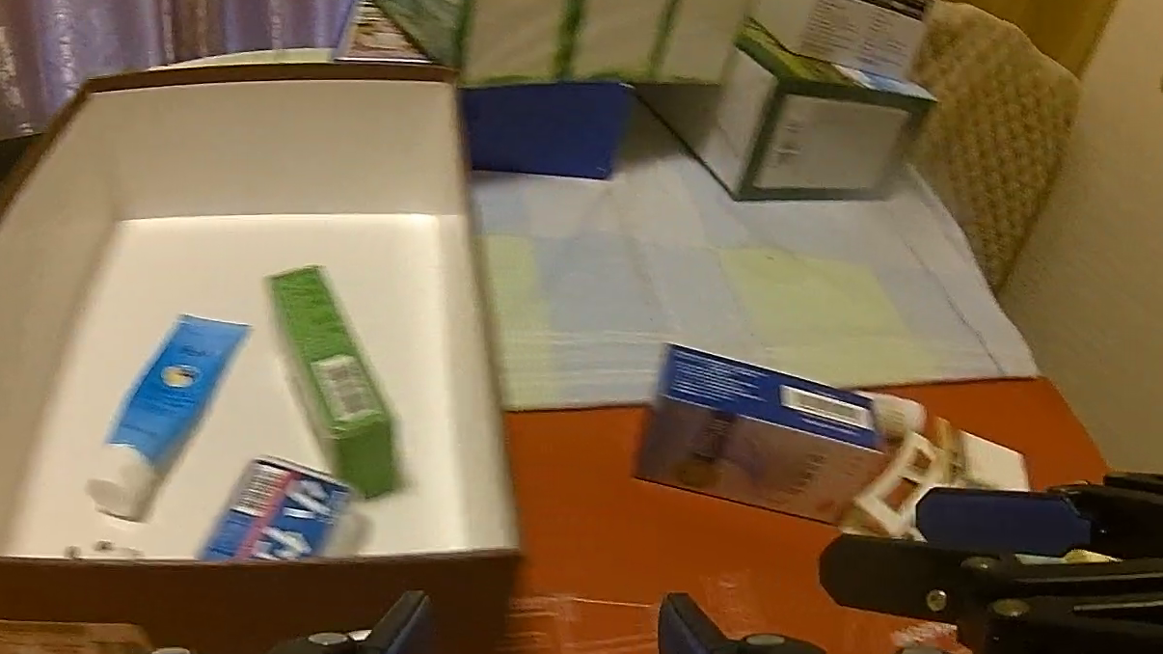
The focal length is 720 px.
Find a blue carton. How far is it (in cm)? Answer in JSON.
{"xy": [758, 431], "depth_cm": 36.2}
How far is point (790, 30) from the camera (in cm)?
54.7
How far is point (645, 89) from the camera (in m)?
0.703
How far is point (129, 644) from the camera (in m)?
0.224
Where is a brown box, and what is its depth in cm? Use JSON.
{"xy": [177, 597], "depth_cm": 20.2}
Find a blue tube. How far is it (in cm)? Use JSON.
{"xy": [170, 407], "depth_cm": 35.2}
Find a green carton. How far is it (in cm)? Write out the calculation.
Position in the image: (339, 380)
Endpoints: (303, 396), (369, 369)
Span in the image = sqrt((369 - 303)^2 + (396 - 369)^2) = 71 px
True span: about 3.4 cm
Distance from the camera = focal length * true span / span in the image = 720 * 3.4 / 71 = 34.5 cm
